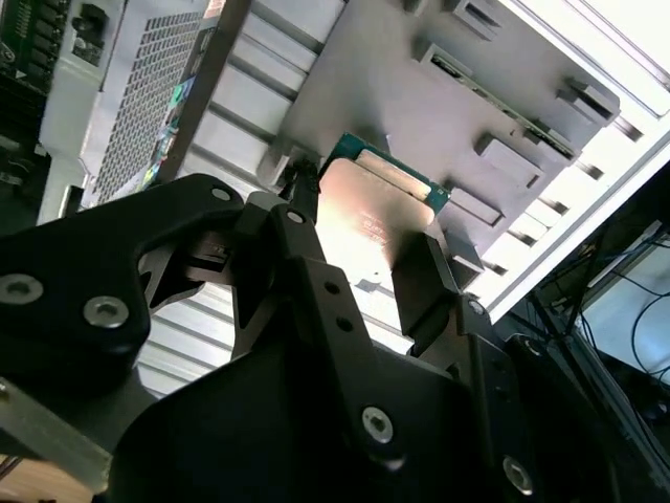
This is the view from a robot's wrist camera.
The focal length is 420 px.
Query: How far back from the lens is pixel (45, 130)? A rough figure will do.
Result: 16 centimetres
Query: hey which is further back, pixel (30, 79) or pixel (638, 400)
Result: Pixel (638, 400)
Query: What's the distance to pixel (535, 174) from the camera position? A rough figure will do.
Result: 33 centimetres
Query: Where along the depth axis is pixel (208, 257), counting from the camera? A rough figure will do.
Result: 11 centimetres
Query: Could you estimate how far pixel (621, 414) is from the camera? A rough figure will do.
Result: 108 centimetres
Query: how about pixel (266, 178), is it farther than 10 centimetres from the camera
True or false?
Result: True
